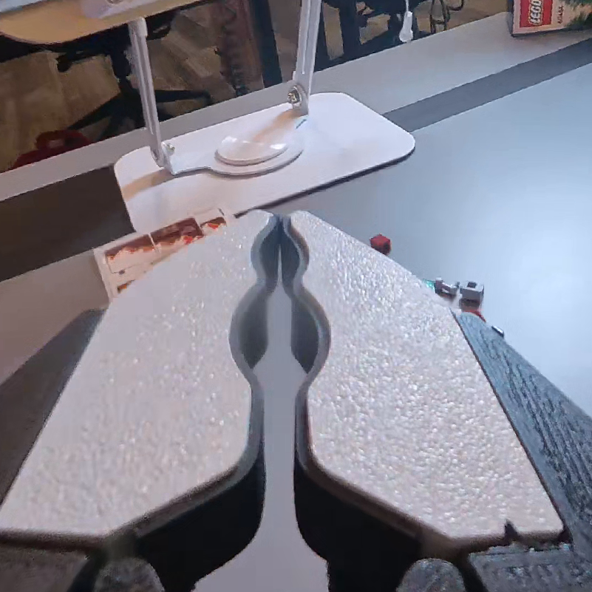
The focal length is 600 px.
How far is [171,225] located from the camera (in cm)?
42.3

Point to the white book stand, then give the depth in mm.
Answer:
(264, 148), 475 mm

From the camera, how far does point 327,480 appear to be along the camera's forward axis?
0.234 feet

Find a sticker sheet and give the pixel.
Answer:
(157, 247)

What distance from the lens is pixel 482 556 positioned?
0.213ft

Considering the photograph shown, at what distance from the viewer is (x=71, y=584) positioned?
0.06m
